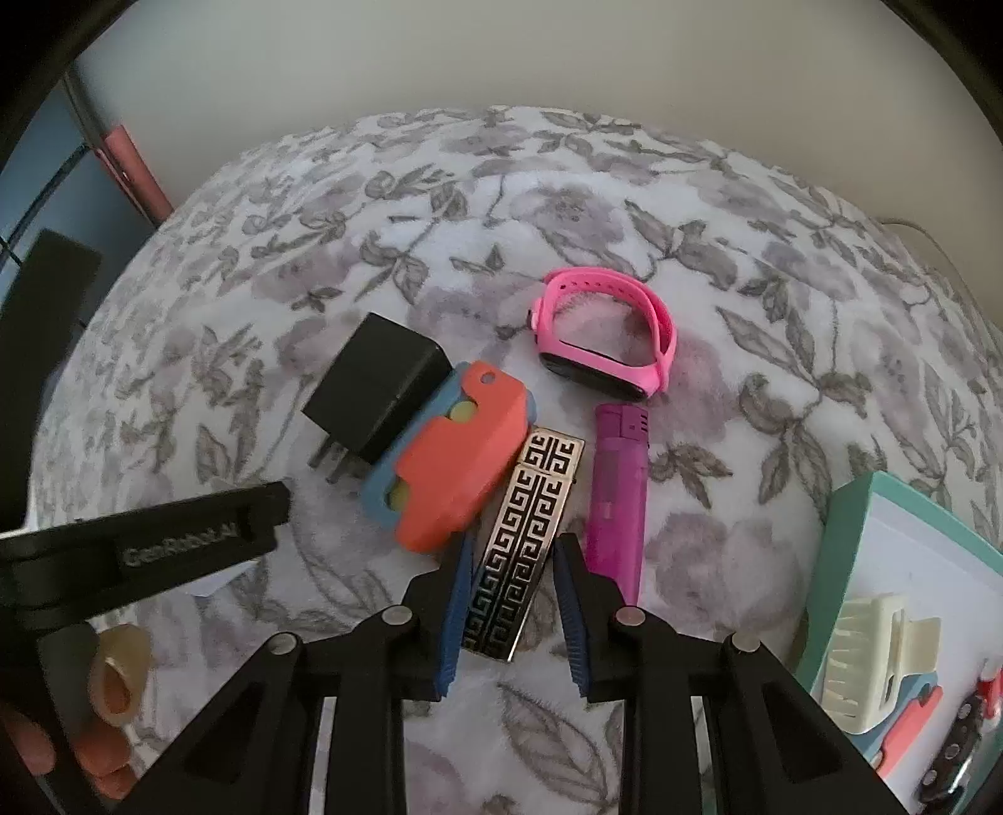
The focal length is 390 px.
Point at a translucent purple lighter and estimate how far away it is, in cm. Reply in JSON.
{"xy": [614, 533], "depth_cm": 12.6}
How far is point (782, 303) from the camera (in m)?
0.158
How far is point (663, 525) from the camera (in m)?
0.132
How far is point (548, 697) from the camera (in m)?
0.114
